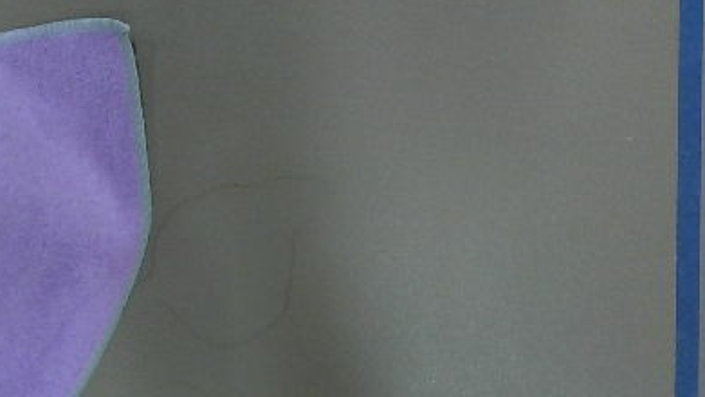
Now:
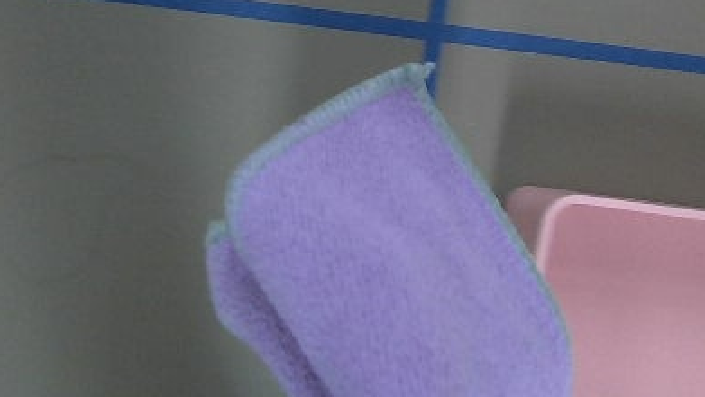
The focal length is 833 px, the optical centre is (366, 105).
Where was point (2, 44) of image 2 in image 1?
[146, 50]
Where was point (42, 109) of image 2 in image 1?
[203, 125]
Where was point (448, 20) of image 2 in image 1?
out of view
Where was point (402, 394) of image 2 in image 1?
out of view
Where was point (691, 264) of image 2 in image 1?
out of view
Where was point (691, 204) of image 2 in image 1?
out of view
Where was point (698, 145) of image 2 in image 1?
out of view
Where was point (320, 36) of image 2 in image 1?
out of view
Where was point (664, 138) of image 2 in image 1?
out of view
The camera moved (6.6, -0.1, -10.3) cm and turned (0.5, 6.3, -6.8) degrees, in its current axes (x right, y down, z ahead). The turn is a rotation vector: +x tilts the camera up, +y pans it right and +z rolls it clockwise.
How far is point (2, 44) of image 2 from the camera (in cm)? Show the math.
Same point in image 1: (146, 50)
Lens distortion: small
With the camera's turn undone = (146, 50) rotated by (-0.5, -6.3, 6.8) degrees = (53, 23)
Disparity in x = 53 - 2 = 51 px
Pixels from centre = 53 - 366 = -313 px
Depth = (focal length * move right - pixels from centre * move ahead) / disparity = (833 * 6.6 - (-313) * (-10.3)) / 51 = (5497.8 - 3223.9) / 51 = 2273.9 / 51 = 44.6 cm
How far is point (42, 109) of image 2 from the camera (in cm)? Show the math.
Same point in image 1: (203, 125)
Lens distortion: small
With the camera's turn undone = (203, 125) rotated by (-0.5, -6.3, 6.8) degrees = (104, 107)
Disparity in x = 104 - 42 = 62 px
Pixels from centre = 104 - 366 = -262 px
Depth = (focal length * move right - pixels from centre * move ahead) / disparity = (833 * 6.6 - (-262) * (-10.3)) / 62 = (5497.8 - 2698.6) / 62 = 2799.2 / 62 = 45.1 cm
